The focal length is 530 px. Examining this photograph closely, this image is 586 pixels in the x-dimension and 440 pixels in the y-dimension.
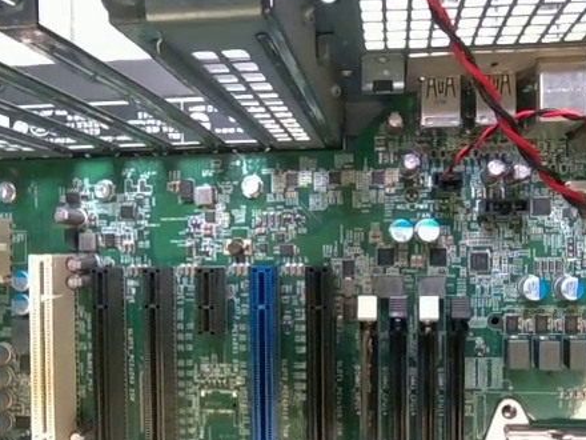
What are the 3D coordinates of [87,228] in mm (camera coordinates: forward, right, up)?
(212, -80, -4)

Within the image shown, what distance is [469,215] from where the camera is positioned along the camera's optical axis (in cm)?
18.6

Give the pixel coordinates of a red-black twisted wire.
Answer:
[536,115]

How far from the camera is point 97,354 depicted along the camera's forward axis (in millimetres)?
198

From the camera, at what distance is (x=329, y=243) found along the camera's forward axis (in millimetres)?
195

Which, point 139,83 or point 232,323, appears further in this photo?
point 232,323

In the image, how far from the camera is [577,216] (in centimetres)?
17.8

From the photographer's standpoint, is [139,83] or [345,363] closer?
[139,83]

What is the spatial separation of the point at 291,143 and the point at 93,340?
4.08 inches

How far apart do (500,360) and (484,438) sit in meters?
0.029

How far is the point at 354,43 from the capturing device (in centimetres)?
15.2

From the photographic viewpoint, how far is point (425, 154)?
19.0 centimetres

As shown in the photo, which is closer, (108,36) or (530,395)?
(108,36)

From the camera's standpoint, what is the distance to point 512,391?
179mm

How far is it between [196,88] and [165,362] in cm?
11.4

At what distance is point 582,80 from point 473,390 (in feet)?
0.359

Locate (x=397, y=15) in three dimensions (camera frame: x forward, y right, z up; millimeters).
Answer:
(135, 27, 52)

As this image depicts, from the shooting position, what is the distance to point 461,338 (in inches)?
6.89
